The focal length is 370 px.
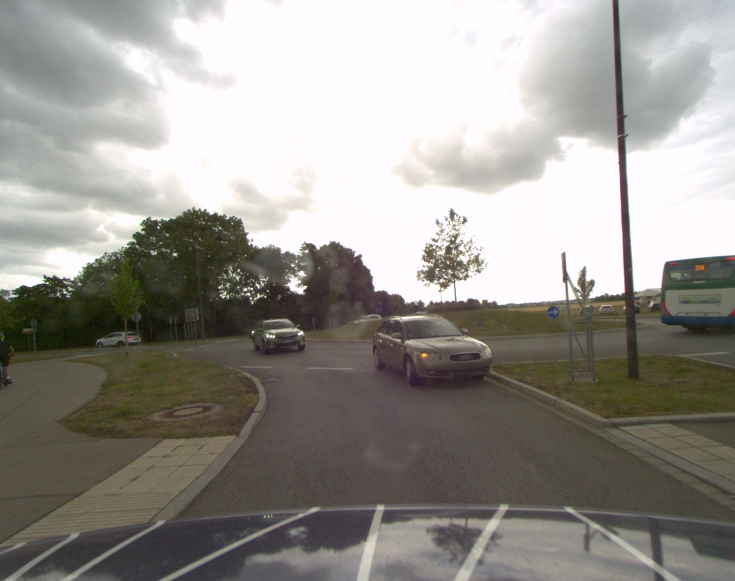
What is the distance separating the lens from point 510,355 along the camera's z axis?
11.6 metres

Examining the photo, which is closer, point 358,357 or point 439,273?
point 358,357

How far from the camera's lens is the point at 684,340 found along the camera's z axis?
12.7 m

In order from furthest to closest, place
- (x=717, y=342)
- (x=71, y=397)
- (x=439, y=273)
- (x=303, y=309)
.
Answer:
(x=303, y=309) > (x=439, y=273) > (x=717, y=342) > (x=71, y=397)

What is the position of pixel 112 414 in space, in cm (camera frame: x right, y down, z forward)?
(-470, 229, 677)

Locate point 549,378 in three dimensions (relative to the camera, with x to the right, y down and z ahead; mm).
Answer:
(3886, 1870, 7526)

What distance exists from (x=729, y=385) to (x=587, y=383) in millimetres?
2262

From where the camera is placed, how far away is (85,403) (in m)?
8.06

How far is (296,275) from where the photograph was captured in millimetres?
59328

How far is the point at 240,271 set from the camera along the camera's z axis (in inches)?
2132

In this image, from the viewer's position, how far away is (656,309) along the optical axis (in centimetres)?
1453

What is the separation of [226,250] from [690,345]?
160 feet

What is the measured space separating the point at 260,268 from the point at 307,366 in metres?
43.5

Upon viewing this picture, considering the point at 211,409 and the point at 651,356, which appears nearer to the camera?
the point at 211,409

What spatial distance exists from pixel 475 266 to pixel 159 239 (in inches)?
1473

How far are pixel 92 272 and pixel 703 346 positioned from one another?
69.5 metres

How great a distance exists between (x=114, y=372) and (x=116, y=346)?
28.3 meters

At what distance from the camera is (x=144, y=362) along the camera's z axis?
655 inches

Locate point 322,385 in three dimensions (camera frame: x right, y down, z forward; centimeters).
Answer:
(-110, 234, 888)

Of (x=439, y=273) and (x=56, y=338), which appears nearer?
(x=439, y=273)

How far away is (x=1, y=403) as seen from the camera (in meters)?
8.96

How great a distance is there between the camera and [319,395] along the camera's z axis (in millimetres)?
7642

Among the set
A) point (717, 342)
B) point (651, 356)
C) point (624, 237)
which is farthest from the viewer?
point (717, 342)
